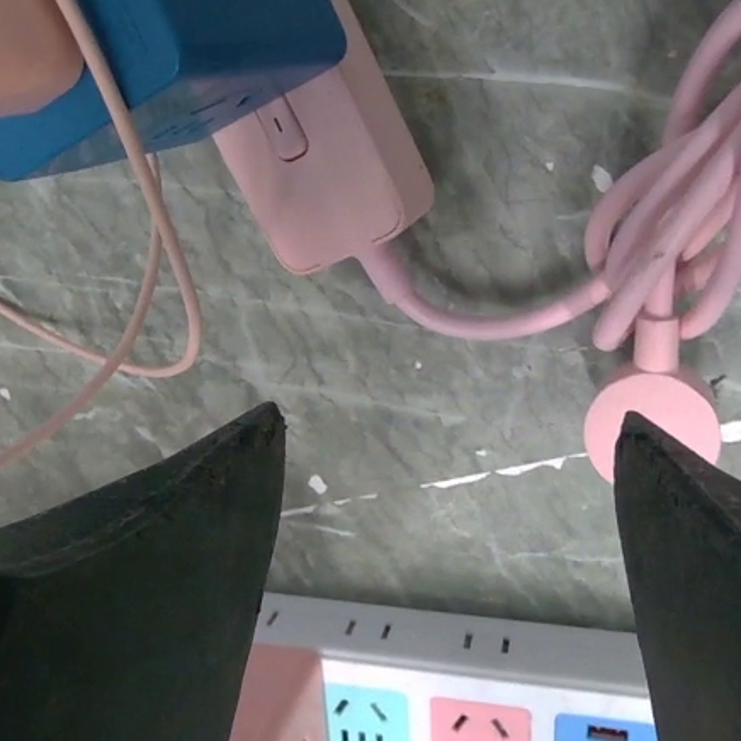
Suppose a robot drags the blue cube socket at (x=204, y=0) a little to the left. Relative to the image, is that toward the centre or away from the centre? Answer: away from the centre
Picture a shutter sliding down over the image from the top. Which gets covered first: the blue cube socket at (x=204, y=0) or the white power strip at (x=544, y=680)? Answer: the blue cube socket
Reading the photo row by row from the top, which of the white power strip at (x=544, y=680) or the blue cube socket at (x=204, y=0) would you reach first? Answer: the blue cube socket
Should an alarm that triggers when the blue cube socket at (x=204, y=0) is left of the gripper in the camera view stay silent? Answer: no
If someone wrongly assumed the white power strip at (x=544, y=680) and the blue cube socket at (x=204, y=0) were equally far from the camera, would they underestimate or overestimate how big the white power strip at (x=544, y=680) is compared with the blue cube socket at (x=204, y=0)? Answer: underestimate
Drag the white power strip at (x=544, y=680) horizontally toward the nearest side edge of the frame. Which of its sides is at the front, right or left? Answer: right
